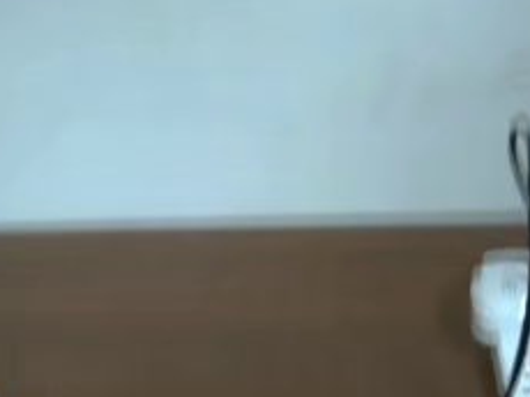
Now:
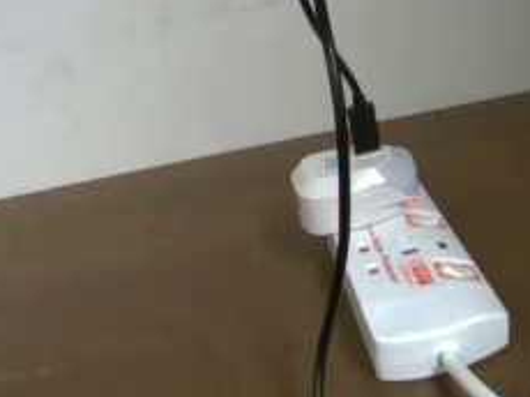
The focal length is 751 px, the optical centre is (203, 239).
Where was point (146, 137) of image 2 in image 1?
[340, 198]
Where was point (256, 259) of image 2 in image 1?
[426, 343]
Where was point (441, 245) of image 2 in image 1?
out of view
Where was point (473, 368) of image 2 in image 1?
out of view
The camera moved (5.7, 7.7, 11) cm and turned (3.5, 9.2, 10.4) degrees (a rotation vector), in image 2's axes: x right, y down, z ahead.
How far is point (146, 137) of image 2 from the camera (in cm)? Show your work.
Match in image 1: (340, 198)
Lens distortion: small
With the camera's turn undone = (340, 198) rotated by (-3.5, -9.2, -10.4) degrees = (213, 231)
Disparity in y = 231 − 137 = 94 px
Pixels from centre = 231 − 239 = -8 px
Depth = (focal length × move down − pixels from centre × move ahead) / disparity = (751 × 7.7 − (-8) × 11) / 94 = (5782.7 − (-88)) / 94 = 5870.7 / 94 = 62.5 cm
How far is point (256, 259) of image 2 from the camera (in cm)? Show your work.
Match in image 1: (426, 343)
Lens distortion: small
With the camera's turn undone = (426, 343) rotated by (-3.5, -9.2, -10.4) degrees = (320, 355)
Disparity in y = 355 − 259 = 96 px
Pixels from centre = 355 − 239 = 116 px
Depth = (focal length × move down − pixels from centre × move ahead) / disparity = (751 × 7.7 − 116 × 11) / 96 = (5782.7 − 1276) / 96 = 4506.7 / 96 = 46.9 cm
